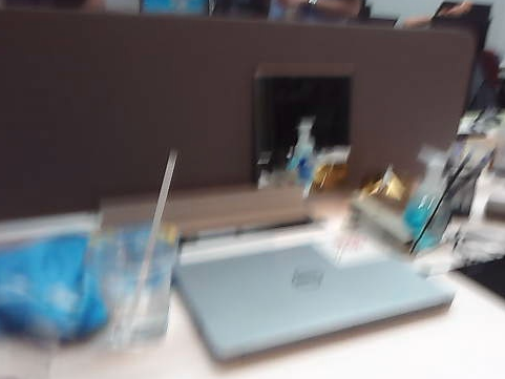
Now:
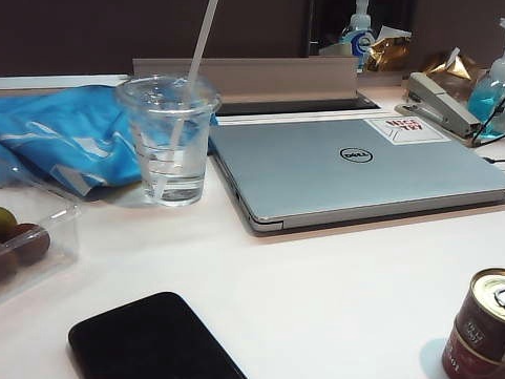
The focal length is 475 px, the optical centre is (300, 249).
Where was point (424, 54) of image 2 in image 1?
[362, 171]
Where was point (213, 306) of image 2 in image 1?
out of view
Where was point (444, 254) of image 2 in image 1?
[390, 368]
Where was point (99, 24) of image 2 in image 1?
[68, 173]
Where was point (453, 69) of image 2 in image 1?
[385, 192]
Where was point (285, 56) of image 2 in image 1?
[239, 185]
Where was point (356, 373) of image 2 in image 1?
out of view
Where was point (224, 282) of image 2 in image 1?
out of view
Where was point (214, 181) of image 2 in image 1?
[178, 313]
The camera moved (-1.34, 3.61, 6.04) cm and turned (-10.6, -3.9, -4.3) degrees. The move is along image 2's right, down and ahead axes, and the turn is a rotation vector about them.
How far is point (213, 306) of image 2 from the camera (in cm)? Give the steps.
Same point in image 1: out of view, so can't triangulate
Depth by eye ≈ 37.8 cm
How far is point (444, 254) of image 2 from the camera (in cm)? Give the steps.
Same point in image 1: (390, 368)
Lens distortion: small
Corrected for the turn = (390, 368) rotated by (10.6, 3.9, 4.3) degrees = (415, 286)
Disparity in y = 286 - 254 = 32 px
Pixels from centre = 286 - 249 = 37 px
Depth = (focal length · move down - pixels from centre · move ahead) / disparity = (475 · 3.61 - 37 · 6.04) / 32 = (1714.75 - 223.48) / 32 = 1491.27 / 32 = 46.6 cm
